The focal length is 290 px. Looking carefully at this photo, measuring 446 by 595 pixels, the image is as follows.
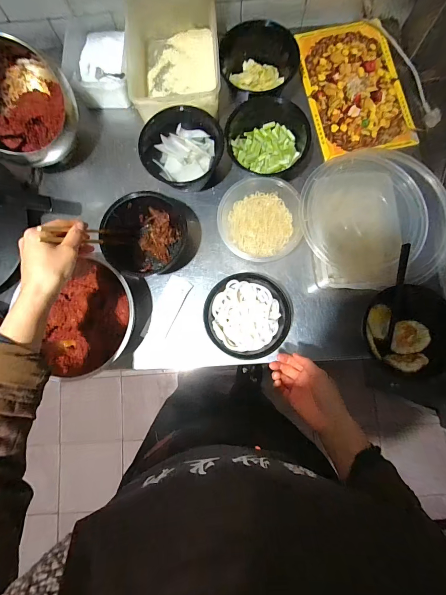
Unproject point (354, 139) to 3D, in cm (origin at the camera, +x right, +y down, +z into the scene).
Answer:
(30.2, -36.3, 65.8)

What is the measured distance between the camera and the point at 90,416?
1.443m

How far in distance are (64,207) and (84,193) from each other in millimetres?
61

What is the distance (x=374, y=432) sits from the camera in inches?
55.90

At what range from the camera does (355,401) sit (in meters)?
1.486

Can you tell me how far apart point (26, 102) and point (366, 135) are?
76.6 centimetres

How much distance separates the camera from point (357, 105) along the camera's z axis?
0.673 metres

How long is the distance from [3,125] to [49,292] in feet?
1.577

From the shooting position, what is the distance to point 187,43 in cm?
69.5

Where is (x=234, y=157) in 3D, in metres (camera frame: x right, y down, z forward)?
(0.024, -0.295, 0.602)

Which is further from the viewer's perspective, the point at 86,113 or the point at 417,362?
the point at 86,113

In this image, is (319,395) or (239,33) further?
(239,33)

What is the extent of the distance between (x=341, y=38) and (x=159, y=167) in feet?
1.836

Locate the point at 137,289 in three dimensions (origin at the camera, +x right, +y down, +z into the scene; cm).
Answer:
(-18.7, -1.8, 62.8)

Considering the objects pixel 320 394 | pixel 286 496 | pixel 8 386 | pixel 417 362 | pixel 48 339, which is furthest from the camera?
pixel 48 339

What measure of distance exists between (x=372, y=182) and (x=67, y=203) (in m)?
0.664

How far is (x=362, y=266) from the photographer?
0.609 m

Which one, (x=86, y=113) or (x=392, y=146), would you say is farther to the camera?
(x=86, y=113)

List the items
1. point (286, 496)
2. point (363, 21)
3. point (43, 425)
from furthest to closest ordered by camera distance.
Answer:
point (43, 425) > point (363, 21) > point (286, 496)

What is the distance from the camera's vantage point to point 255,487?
0.722 ft

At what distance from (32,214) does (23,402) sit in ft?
1.539

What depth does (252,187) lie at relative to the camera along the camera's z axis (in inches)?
23.53

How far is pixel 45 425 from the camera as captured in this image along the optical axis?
4.550 ft
